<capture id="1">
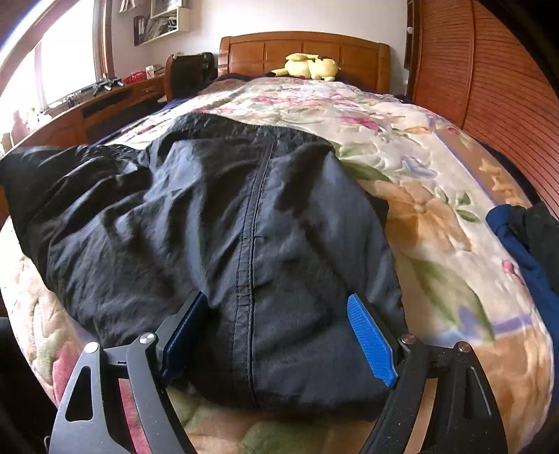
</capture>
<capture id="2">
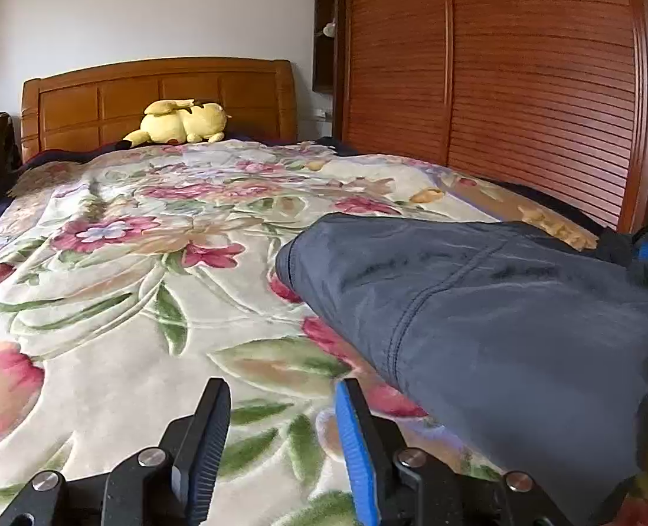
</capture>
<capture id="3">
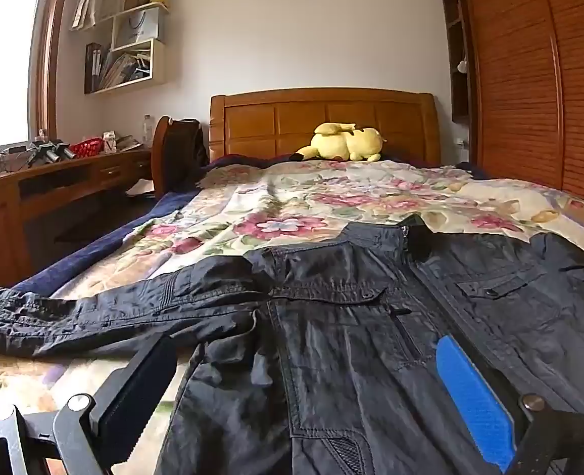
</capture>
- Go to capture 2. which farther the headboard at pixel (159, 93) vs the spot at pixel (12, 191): headboard at pixel (159, 93)
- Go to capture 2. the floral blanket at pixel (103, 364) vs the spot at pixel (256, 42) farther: spot at pixel (256, 42)
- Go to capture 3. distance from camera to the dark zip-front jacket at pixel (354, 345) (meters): 0.28
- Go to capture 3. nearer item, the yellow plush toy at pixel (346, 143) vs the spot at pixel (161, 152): spot at pixel (161, 152)
